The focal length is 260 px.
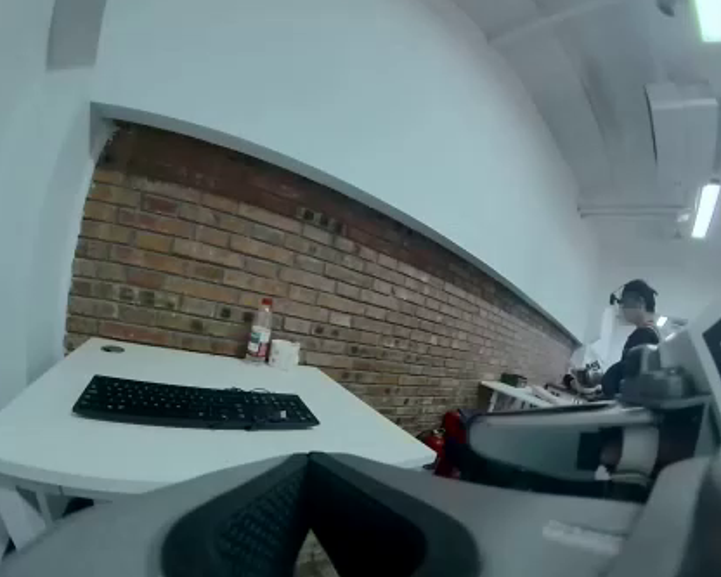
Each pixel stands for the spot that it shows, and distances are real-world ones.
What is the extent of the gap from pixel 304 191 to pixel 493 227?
1.045m

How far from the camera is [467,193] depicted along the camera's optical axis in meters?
1.258

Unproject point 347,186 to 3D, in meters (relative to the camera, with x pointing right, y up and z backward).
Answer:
(-0.036, 0.345, -0.878)

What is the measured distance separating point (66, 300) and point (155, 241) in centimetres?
32.6

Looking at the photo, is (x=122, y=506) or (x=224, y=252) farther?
(x=224, y=252)

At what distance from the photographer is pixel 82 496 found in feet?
0.437

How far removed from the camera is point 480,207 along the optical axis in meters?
1.339

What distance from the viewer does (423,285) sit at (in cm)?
131.0

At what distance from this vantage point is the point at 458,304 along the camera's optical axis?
59.15 inches

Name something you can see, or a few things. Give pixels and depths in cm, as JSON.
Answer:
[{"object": "keyboard", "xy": [193, 402], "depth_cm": 36.7}]

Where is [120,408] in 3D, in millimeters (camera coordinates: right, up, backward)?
(-357, -174, -263)

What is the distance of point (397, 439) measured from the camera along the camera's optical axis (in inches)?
20.71

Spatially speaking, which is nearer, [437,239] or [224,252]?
[224,252]

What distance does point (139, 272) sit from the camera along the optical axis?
1.973ft

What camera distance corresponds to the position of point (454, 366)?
5.043 ft

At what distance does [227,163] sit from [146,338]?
618mm

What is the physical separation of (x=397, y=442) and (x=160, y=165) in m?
0.994

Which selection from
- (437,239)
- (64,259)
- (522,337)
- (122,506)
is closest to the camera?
(122,506)
